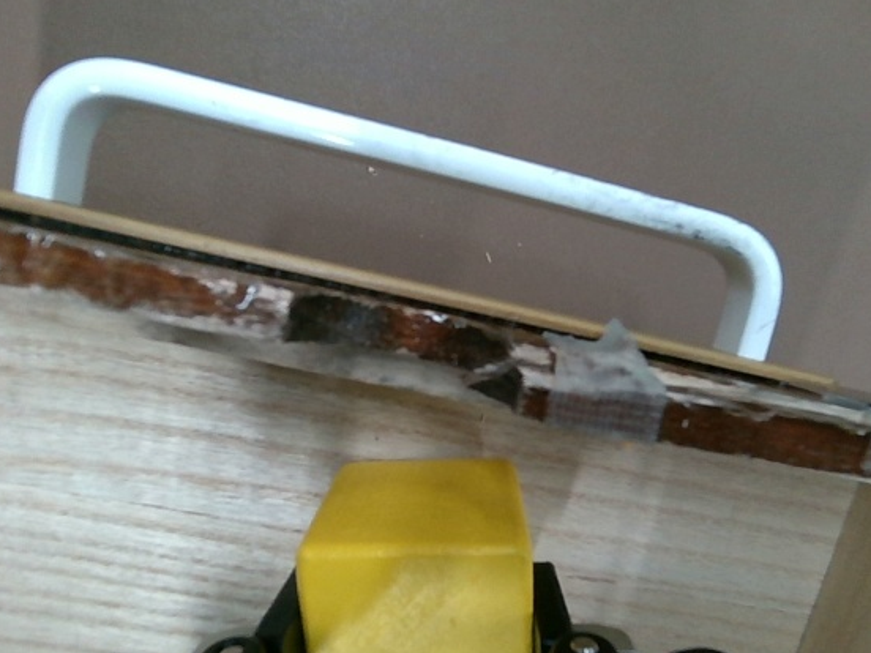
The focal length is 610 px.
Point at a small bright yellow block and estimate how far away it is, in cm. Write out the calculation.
Pixel: (414, 595)
Endpoints: (300, 603), (532, 600)
Size in the image = √((532 - 300)² + (603 - 600)²) = 232 px
True size ≈ 4.9 cm
Depth = focal length · true size / size in the image = 610 · 4.9 / 232 = 12.9 cm
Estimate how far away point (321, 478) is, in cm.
16.9
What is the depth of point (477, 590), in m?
0.127
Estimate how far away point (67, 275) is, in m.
0.089
